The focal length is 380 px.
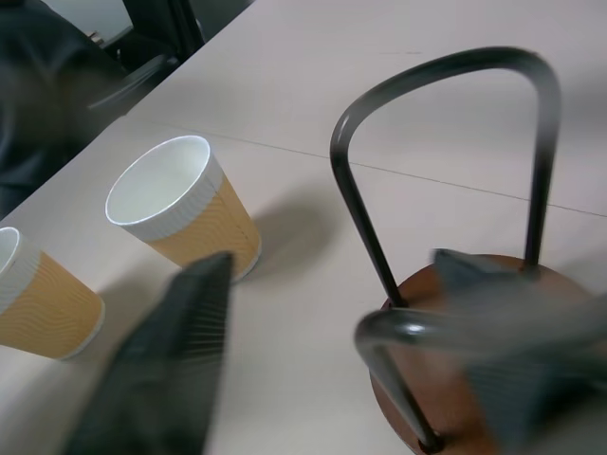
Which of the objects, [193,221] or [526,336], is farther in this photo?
[193,221]

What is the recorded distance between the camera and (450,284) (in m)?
0.092

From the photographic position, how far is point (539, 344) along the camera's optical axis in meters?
0.071

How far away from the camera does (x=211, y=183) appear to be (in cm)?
22.2

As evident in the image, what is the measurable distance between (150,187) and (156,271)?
3.46 inches

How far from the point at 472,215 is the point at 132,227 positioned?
0.671 ft

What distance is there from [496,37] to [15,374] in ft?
1.654

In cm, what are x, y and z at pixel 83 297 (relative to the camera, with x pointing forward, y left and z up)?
(27.8, 16.1, -5.3)

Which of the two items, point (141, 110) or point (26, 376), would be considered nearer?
point (26, 376)

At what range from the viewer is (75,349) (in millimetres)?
284

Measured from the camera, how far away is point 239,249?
25.7 cm

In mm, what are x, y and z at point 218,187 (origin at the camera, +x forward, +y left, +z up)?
(229, 49, 24)

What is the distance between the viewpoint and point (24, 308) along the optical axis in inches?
9.42

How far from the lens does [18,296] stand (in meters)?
0.234

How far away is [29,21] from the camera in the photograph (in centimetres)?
82.4

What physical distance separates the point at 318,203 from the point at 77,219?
0.293 meters

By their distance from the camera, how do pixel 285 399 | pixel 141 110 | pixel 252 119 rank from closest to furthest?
pixel 285 399, pixel 252 119, pixel 141 110

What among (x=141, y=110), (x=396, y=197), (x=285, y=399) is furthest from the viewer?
(x=141, y=110)

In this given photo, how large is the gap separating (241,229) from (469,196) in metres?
0.150

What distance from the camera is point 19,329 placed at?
245mm

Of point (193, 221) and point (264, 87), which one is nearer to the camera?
point (193, 221)

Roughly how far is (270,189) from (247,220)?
7.1 cm

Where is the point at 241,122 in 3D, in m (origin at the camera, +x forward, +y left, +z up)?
(0.417, 0.064, 0.116)
